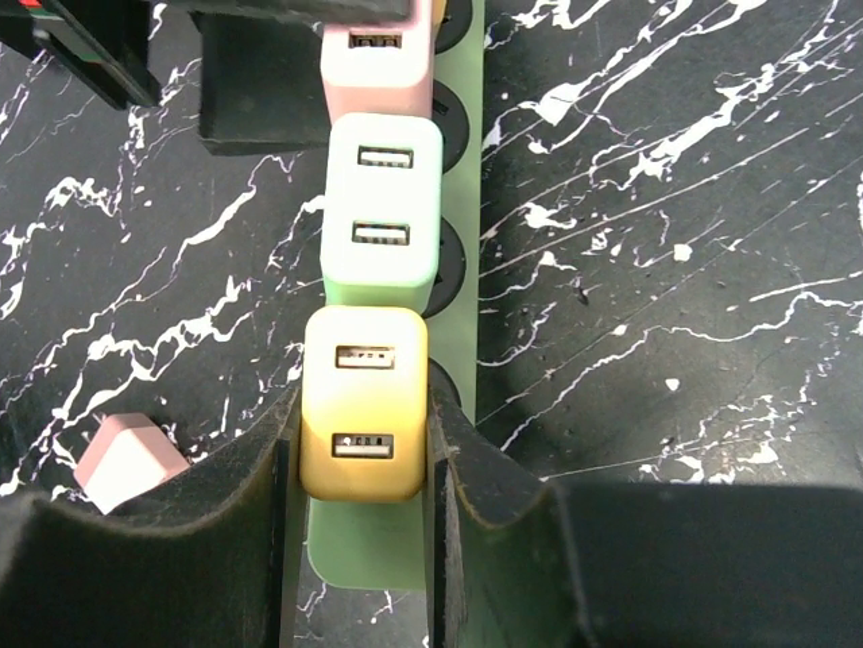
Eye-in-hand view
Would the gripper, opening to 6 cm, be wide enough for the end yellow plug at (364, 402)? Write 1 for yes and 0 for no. 1
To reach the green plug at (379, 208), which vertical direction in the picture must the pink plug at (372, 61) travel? Down
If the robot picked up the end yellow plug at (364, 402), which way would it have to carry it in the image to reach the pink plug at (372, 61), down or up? Up
